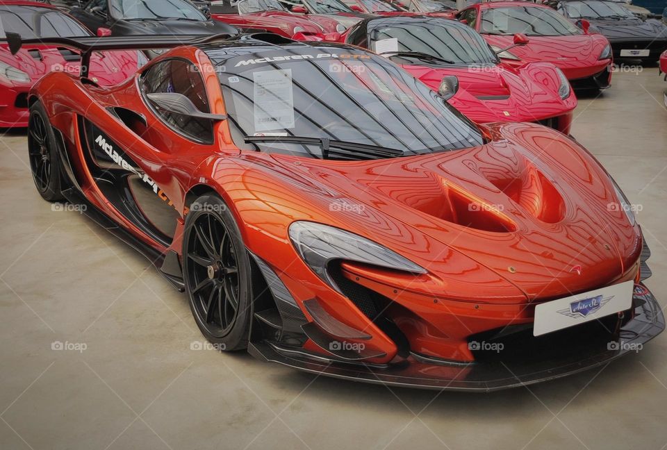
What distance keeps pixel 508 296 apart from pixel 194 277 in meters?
1.33

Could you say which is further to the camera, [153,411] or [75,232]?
[75,232]

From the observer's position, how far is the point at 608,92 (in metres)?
9.27

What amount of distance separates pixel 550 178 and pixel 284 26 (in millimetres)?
7470

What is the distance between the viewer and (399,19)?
278 inches

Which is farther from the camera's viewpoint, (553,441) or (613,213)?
(613,213)

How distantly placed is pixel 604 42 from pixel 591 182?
20.5 ft

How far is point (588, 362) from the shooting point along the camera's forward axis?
246 cm

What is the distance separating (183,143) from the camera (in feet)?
10.8

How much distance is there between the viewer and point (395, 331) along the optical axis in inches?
96.8

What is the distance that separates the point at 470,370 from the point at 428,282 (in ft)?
1.07

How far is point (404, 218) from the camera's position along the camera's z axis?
2619 millimetres

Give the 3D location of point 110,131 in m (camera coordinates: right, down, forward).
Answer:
(-1.16, -0.49, 3.81)

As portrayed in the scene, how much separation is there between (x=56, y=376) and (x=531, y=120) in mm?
4120

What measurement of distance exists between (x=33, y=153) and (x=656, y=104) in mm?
6832

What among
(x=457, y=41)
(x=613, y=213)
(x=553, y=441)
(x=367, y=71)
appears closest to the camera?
(x=553, y=441)

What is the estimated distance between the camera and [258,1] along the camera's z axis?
11148 millimetres

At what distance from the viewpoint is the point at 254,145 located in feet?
10.1

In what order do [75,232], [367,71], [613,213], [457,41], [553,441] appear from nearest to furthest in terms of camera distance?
[553,441] → [613,213] → [367,71] → [75,232] → [457,41]

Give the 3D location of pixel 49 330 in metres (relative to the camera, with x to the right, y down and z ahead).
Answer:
(-1.21, 0.45, 3.13)

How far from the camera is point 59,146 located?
171 inches

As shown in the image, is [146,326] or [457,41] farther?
[457,41]

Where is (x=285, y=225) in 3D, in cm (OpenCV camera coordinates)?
(-17, 0, 254)
